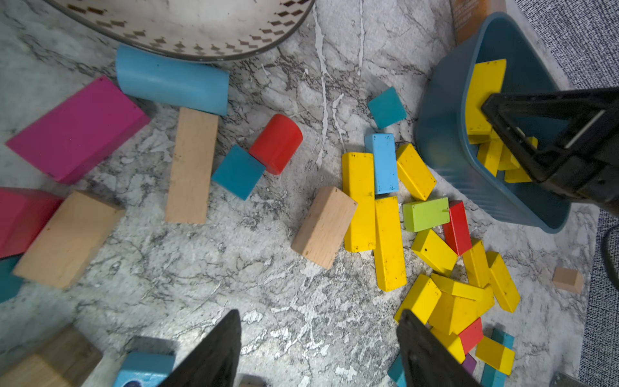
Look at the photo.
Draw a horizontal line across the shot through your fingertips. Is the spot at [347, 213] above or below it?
above
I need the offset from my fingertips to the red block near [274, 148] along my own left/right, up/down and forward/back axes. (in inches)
1.2 inches left / 1.8 inches up / 3.8 inches forward
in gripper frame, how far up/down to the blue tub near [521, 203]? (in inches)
0.8 inches down
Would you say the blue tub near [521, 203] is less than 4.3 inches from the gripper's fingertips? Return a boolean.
false
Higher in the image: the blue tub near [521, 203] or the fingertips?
the blue tub near [521, 203]
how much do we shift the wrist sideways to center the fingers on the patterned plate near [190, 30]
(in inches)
3.5 inches left
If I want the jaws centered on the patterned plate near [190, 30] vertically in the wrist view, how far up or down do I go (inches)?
4.6 inches up
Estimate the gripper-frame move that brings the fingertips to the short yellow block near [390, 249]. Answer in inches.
3.0 inches right / 2.2 inches down / 4.4 inches forward
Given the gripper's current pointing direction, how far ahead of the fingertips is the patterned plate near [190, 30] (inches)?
4.9 inches
